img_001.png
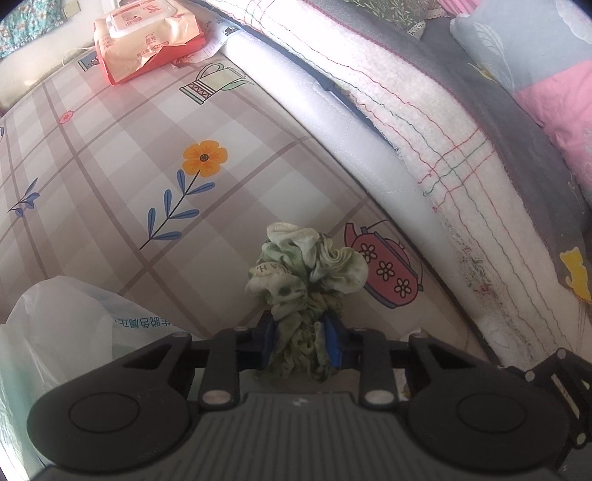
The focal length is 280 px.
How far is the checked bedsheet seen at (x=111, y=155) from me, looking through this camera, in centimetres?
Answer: approx. 18.9 centimeters
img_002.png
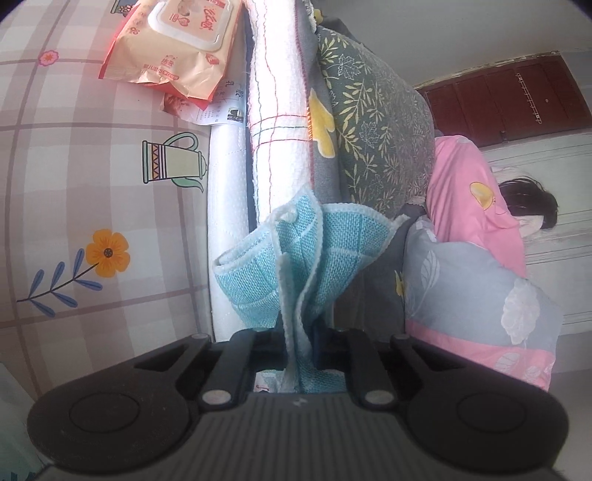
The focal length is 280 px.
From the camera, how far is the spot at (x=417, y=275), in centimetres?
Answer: approx. 44.0 centimeters
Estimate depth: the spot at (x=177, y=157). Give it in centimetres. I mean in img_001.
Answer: approx. 19.7 centimeters
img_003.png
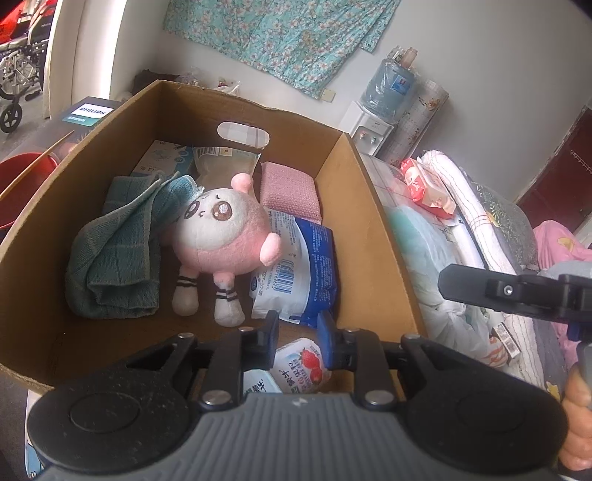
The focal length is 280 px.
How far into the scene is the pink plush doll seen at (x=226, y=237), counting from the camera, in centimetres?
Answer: approx. 22.1 centimeters
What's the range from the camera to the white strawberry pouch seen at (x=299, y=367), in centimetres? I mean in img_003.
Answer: approx. 18.0 centimeters
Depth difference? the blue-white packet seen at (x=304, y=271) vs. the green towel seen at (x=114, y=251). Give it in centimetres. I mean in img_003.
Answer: approx. 7.7 centimeters
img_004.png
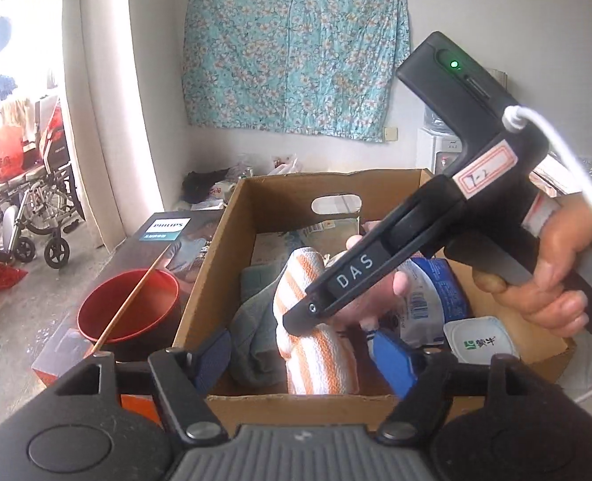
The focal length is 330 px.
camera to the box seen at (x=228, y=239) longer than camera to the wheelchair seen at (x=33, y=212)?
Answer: no
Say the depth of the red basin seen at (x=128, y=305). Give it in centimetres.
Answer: approx. 41.5 centimeters
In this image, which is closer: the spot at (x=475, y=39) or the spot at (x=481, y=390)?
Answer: the spot at (x=481, y=390)
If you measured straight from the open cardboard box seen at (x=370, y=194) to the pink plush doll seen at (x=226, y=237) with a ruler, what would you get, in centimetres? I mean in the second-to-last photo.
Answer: approx. 14.8 centimeters
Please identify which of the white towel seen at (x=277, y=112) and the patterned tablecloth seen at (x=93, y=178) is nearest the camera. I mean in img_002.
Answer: the patterned tablecloth
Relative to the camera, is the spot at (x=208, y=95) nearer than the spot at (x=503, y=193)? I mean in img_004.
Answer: no
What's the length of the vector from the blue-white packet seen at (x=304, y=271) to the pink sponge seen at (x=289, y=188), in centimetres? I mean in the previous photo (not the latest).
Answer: approx. 14.6 centimeters
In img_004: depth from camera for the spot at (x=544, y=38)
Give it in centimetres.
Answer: approx. 147.0 centimeters
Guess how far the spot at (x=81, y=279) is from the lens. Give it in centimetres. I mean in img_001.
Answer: approx. 15.8 centimeters
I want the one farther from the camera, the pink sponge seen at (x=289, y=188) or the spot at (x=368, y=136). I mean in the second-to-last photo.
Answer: the spot at (x=368, y=136)
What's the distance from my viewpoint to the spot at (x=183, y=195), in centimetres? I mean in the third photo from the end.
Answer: approx. 22.2 centimeters
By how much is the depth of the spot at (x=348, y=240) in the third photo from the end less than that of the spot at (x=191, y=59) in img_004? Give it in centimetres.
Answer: 164.8 centimeters
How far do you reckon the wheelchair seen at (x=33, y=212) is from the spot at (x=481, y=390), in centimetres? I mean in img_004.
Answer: approx. 200.4 centimeters
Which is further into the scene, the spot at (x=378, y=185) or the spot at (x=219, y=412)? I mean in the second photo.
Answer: the spot at (x=378, y=185)
